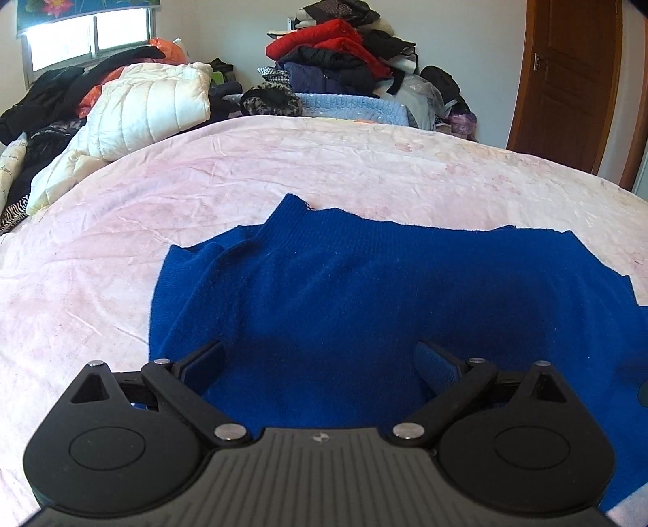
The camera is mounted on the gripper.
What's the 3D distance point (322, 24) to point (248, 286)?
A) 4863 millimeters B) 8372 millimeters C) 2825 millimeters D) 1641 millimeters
D

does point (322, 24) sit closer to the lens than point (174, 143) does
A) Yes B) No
B

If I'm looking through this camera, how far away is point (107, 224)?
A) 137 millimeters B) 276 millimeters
B

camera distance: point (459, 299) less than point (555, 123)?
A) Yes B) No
A

